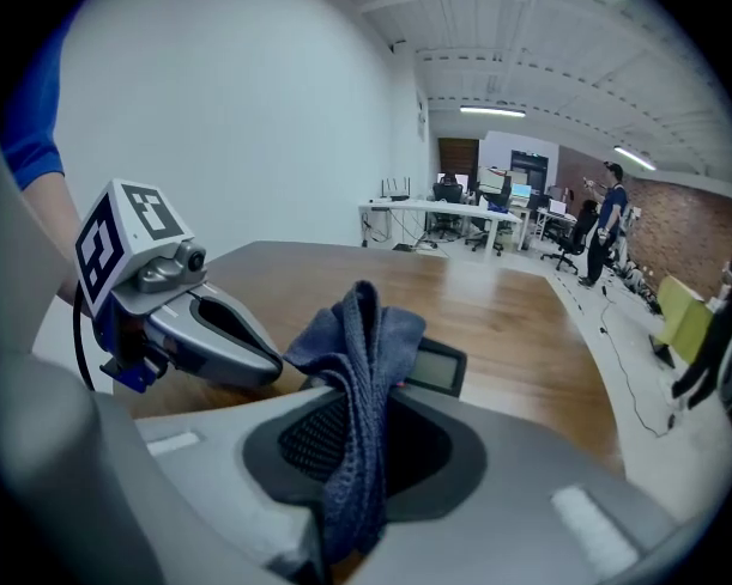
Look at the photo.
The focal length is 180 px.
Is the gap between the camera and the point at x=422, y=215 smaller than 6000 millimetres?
yes

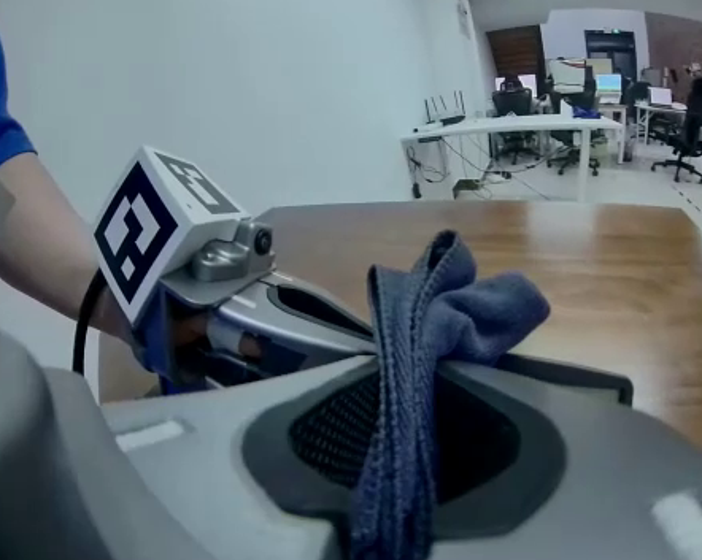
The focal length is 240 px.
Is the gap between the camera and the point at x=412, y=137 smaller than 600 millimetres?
no

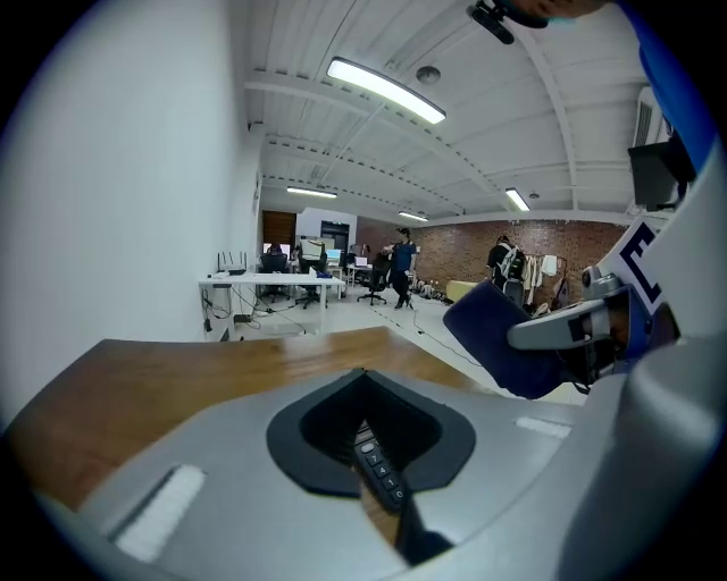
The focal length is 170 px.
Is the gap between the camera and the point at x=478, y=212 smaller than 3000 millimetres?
no

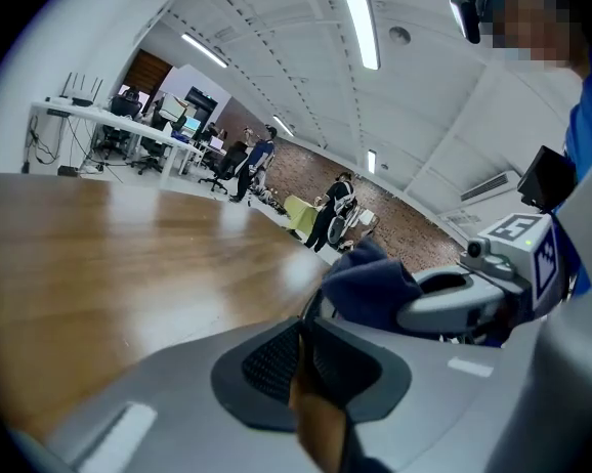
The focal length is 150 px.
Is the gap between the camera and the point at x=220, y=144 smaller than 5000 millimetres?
yes

